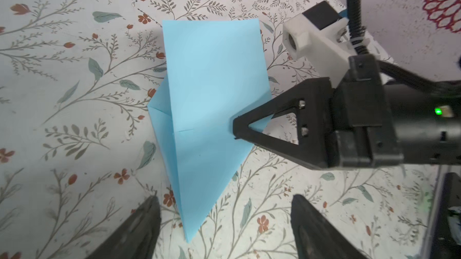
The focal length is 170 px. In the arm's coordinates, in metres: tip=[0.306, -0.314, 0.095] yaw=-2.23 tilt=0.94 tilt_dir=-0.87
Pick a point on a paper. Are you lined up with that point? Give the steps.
Paper: at (209, 88)
Spot straight below the gripper: (202, 201)
Gap right in the image ≈ -0.004 m
Gap up in the image ≈ 0.097 m
Image right, in the arm's axes = (cos(yaw), sin(yaw)) = (cos(-2.23), sin(-2.23)) = (-0.612, -0.790)
Image up, in the arm's axes = (-sin(yaw), cos(yaw)) = (0.790, -0.612)
Move = gap right × image right + gap up × image up = -0.004 × (-0.612, -0.790) + 0.097 × (0.790, -0.612) = (0.079, -0.056) m
Target = tip + move = (0.306, -0.314) + (0.079, -0.056) = (0.385, -0.370) m
Length of the move = √(0.079² + (-0.056)²) = 0.097 m
Lined up (within 0.02 m)? 0.097 ≥ 0.02, so no
